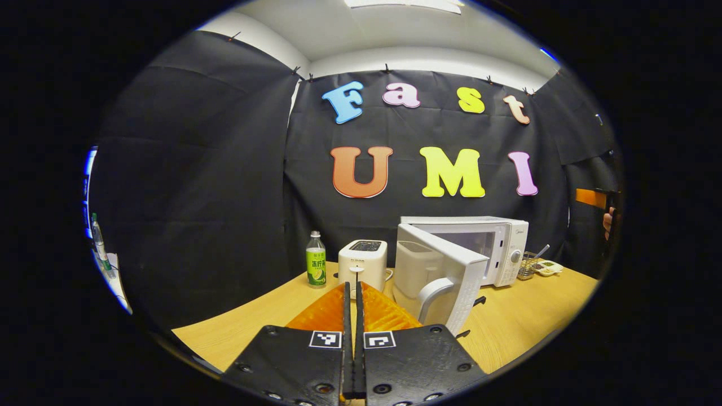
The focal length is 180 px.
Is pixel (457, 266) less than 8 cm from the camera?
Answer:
No.
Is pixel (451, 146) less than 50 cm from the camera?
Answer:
No.
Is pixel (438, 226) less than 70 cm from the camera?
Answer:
Yes.
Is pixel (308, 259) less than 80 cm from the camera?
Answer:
Yes.
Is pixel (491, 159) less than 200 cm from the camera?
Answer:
Yes.
